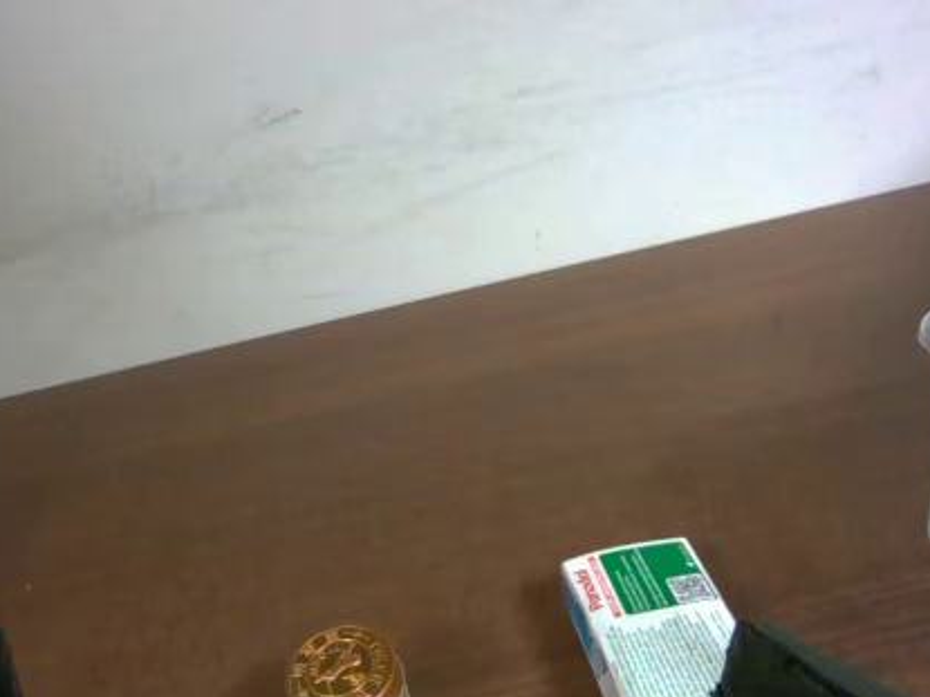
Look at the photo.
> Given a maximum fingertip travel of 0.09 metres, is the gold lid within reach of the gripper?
no
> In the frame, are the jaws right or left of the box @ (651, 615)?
left
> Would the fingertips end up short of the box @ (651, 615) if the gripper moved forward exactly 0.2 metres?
no
